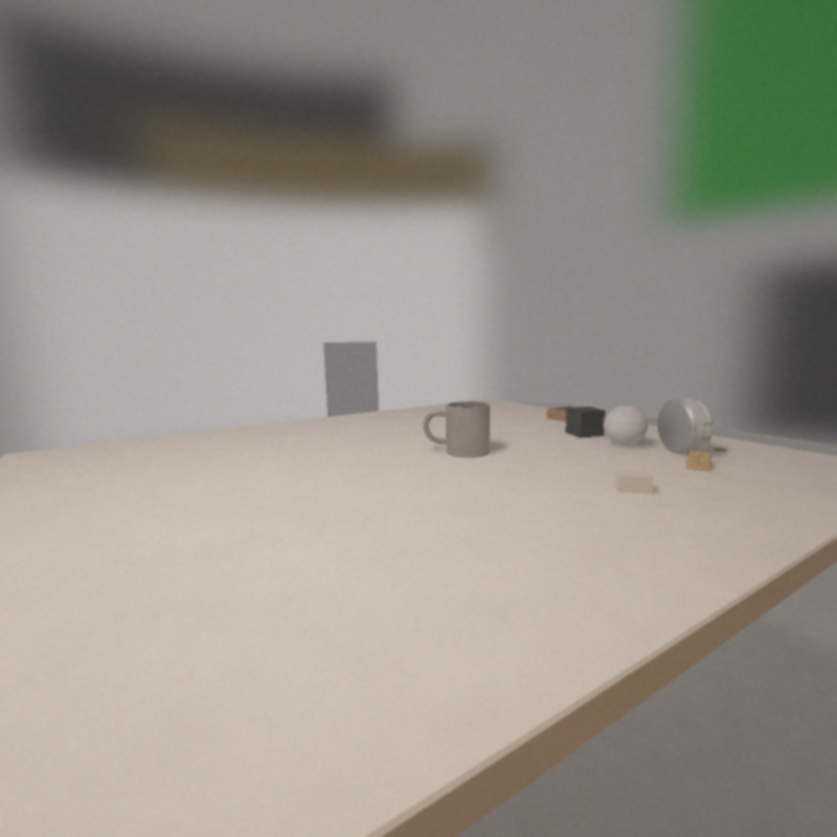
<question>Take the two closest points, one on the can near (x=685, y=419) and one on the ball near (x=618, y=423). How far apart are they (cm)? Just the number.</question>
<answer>1.4</answer>
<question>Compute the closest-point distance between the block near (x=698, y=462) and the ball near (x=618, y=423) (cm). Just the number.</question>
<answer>7.9</answer>
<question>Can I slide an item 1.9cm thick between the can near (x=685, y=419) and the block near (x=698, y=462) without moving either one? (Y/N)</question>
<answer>N.</answer>
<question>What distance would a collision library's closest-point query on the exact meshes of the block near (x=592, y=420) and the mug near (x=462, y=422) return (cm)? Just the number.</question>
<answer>19.1</answer>
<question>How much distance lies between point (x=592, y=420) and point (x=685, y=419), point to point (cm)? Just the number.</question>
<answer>16.5</answer>
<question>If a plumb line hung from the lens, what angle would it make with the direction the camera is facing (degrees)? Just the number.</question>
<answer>80</answer>
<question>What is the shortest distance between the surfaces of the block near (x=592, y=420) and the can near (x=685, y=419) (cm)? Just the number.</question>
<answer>9.6</answer>
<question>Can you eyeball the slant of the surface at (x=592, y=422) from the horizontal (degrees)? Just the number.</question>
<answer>90</answer>
